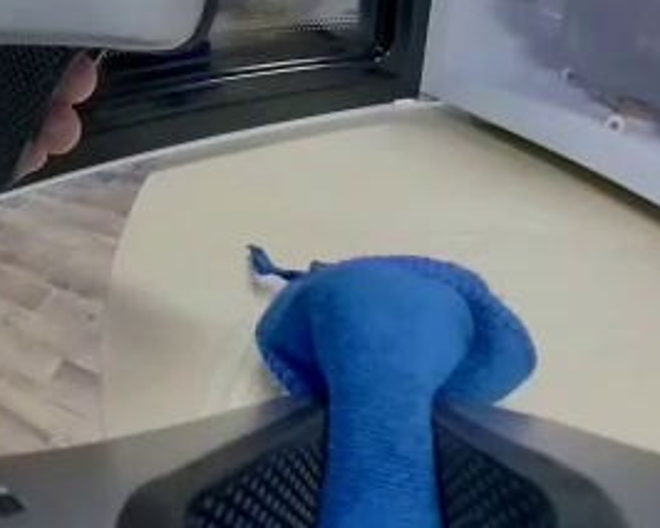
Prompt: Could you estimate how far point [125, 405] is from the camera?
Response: 132 millimeters

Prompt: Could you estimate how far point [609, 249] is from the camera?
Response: 190 millimeters

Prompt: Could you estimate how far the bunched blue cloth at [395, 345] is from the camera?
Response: 104 millimeters

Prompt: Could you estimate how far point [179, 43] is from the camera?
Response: 75 millimeters

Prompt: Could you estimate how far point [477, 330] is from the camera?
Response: 114 millimeters

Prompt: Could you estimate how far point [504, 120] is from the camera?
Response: 271 millimeters

